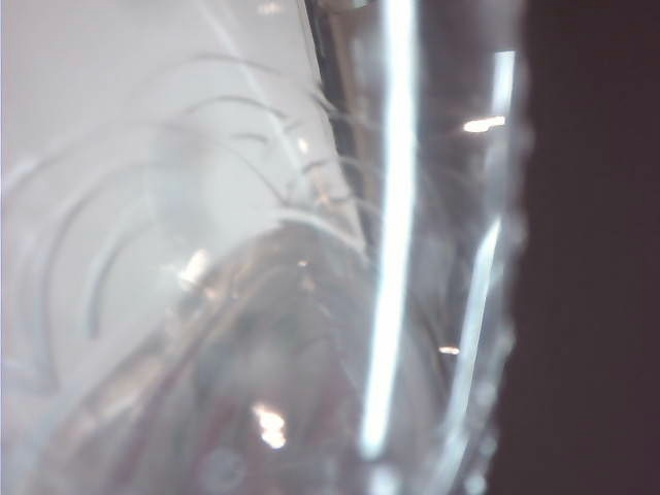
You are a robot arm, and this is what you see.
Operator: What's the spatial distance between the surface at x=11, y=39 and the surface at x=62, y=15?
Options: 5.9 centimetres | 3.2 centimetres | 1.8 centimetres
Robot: 3.2 centimetres
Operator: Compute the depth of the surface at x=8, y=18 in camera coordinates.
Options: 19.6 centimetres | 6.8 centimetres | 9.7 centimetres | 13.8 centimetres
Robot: 19.6 centimetres
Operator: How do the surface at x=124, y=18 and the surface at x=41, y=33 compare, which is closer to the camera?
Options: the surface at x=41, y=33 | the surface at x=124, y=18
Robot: the surface at x=41, y=33
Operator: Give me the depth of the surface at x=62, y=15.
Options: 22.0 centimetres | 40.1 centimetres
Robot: 22.0 centimetres
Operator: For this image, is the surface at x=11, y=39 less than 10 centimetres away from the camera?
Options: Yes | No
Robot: No
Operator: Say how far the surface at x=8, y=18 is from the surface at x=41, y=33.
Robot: 1.5 centimetres
